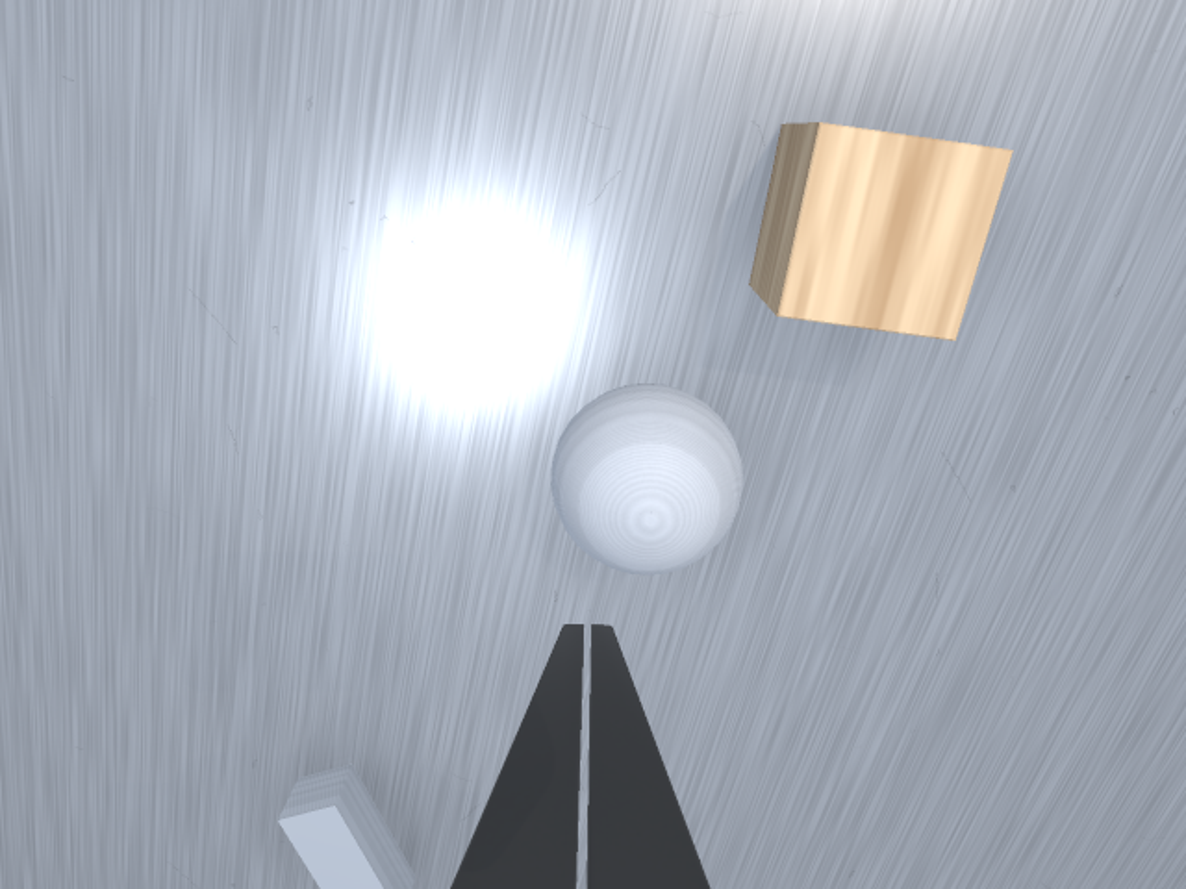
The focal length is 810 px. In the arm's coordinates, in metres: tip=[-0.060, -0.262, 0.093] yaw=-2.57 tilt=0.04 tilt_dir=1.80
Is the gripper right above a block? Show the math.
Block: pixel (343, 834)
Spot straight below the gripper: (598, 415)
Gap right in the picture ~ -0.091 m
Gap up in the picture ~ -0.175 m
Picture right, in the arm's axes = (cos(yaw), sin(yaw)) = (cos(-2.57), sin(-2.57)) = (-0.841, -0.541)
Picture up, in the arm's axes = (-sin(yaw), cos(yaw)) = (0.541, -0.841)
Move = gap right * picture right + gap up * picture up = -0.091 * (-0.841, -0.541) + (-0.175) * (0.541, -0.841) = (-0.018, 0.196) m
Goal = tip + move = (-0.060, -0.262) + (-0.018, 0.196) = (-0.078, -0.066) m
Length of the move = sqrt((-0.018)**2 + 0.196**2) = 0.197 m
Lined up (within 0.02 m)? 0.197 >= 0.02, so no
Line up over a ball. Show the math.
Ball: pixel (647, 478)
Spot straight below the gripper: (598, 415)
Gap right in the picture ~ 0.013 m
Gap up in the picture ~ -0.011 m
Picture right, in the arm's axes = (cos(yaw), sin(yaw)) = (cos(-2.57), sin(-2.57)) = (-0.841, -0.541)
Picture up, in the arm's axes = (-sin(yaw), cos(yaw)) = (0.541, -0.841)
Move = gap right * picture right + gap up * picture up = 0.013 * (-0.841, -0.541) + (-0.011) * (0.541, -0.841) = (-0.017, 0.002) m
Goal = tip + move = (-0.060, -0.262) + (-0.017, 0.002) = (-0.077, -0.260) m
Length of the move = sqrt((-0.017)**2 + 0.002**2) = 0.017 m
Lined up before moving (within 0.02 m)? 0.017 < 0.02, so yes
